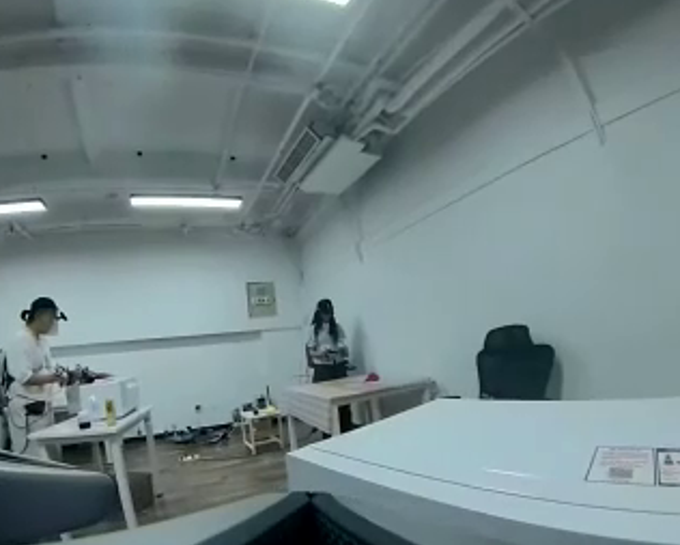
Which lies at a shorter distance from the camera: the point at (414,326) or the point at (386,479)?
The point at (386,479)

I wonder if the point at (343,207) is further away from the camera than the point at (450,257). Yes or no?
Yes

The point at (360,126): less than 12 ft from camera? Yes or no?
Yes

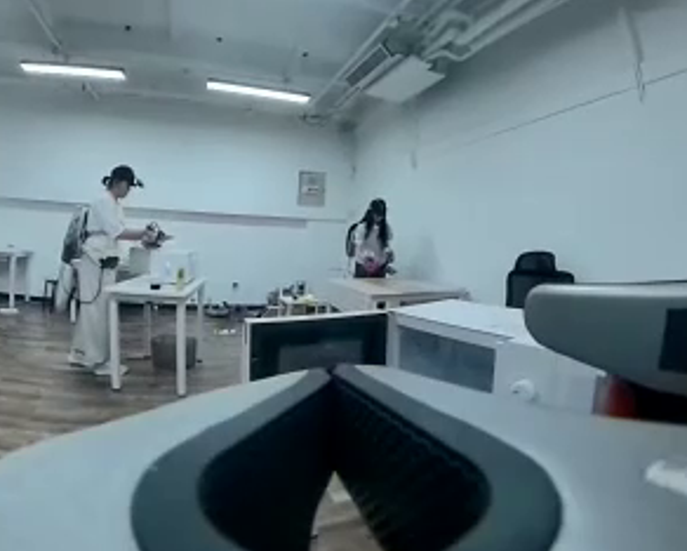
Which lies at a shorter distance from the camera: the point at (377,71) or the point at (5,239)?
The point at (377,71)

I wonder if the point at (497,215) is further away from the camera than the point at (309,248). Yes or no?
No

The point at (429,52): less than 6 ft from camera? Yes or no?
No

